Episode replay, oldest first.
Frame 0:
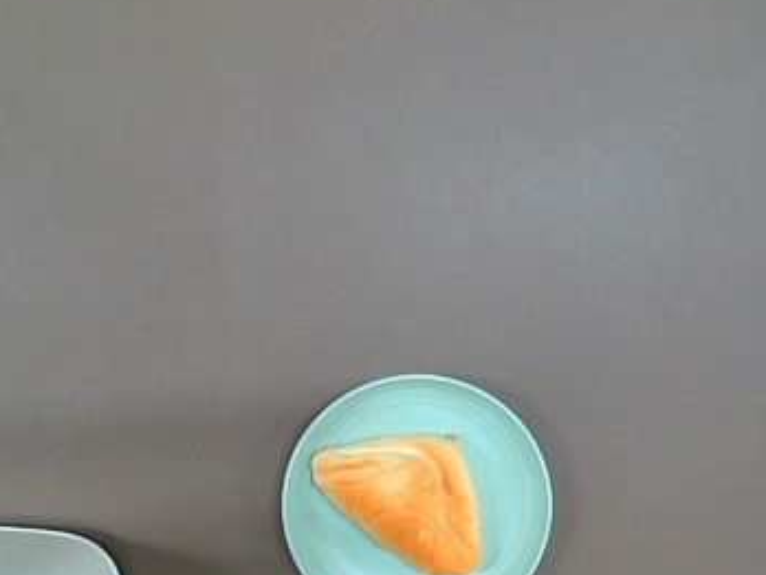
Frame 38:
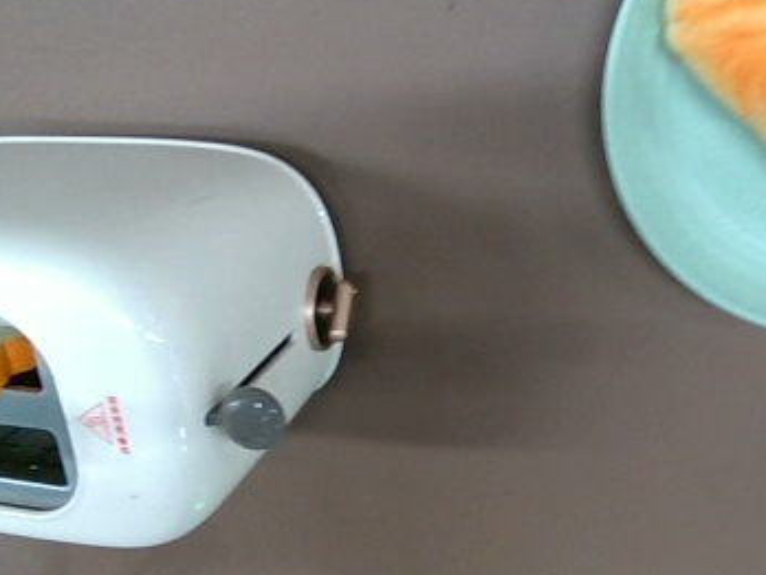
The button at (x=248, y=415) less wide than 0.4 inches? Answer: No
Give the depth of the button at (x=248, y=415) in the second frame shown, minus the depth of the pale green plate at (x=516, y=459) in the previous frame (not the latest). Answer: -13.2 inches
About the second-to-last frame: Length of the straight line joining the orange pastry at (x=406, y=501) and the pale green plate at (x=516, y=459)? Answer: 3.6 inches
